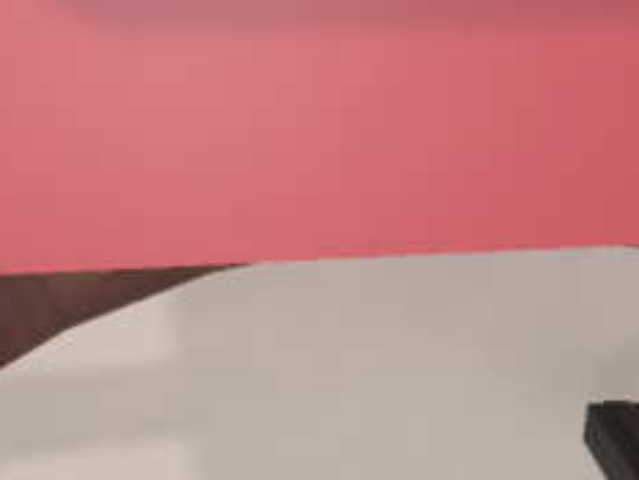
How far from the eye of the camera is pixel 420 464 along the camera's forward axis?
0.138m

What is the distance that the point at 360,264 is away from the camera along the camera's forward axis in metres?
0.114

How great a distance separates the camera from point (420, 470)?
13.8 cm

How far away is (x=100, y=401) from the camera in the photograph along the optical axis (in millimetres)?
117

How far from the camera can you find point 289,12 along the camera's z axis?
0.183 ft
